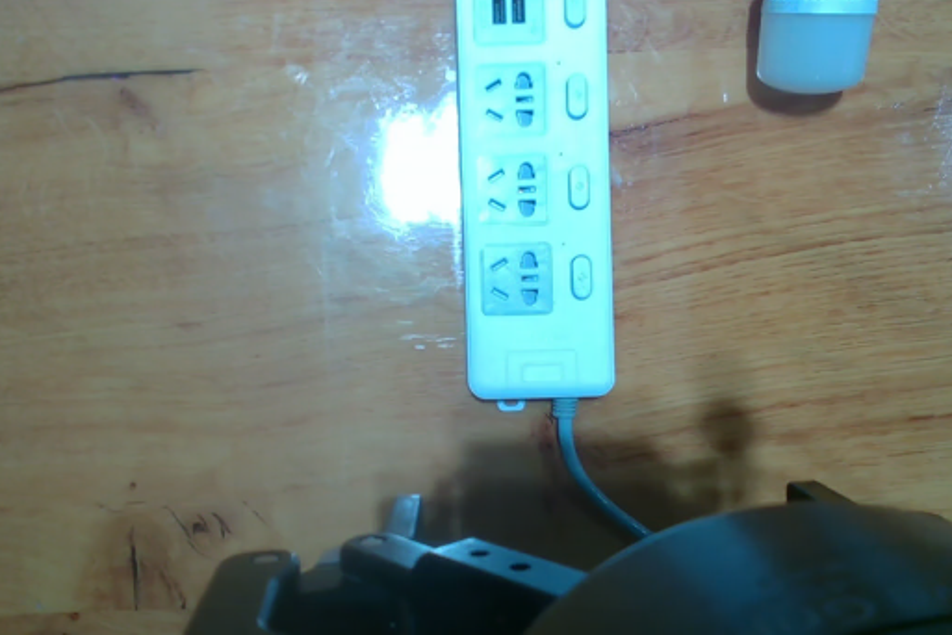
Please work out how wide the socket seen at (518, 264) is. (in millimetres) A rough figure will do. 32
please estimate depth for the socket seen at (518, 264)
(in millimetres) A rough figure will do. 394
